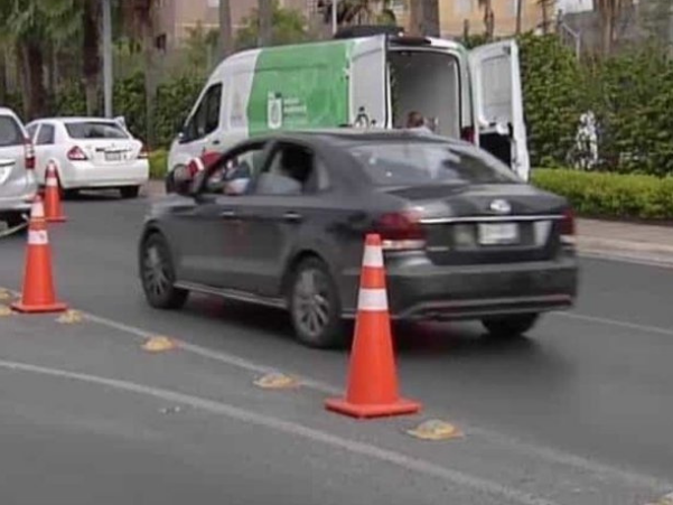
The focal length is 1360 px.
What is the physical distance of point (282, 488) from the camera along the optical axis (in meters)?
5.51

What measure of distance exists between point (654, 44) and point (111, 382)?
10.6 m

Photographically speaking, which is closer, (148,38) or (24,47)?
(148,38)

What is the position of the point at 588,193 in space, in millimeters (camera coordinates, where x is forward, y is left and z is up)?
(11334, -2074, 489)

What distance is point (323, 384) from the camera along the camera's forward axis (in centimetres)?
768

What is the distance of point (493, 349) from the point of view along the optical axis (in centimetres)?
885

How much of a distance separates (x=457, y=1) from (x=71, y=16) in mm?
5451

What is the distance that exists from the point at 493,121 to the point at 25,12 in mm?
4654

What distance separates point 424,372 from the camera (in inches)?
318

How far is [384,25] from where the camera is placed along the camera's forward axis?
1371 cm

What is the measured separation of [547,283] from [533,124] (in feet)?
18.1

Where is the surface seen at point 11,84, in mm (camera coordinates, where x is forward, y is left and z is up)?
(21445, 5165, 2674)

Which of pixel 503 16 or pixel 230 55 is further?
pixel 230 55

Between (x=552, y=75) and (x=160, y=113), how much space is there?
7718mm

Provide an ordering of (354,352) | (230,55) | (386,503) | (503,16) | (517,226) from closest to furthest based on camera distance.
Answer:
(386,503) → (354,352) → (517,226) → (503,16) → (230,55)

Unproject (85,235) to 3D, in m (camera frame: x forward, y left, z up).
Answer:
(15.94, 2.96, 0.20)

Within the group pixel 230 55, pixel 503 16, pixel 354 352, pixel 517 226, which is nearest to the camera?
pixel 354 352

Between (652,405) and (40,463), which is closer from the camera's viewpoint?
(40,463)

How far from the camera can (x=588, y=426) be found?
674cm

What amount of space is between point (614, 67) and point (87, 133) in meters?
10.3

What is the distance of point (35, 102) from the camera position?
21.9 m

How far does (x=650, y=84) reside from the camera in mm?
13594

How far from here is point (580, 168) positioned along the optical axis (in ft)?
41.8
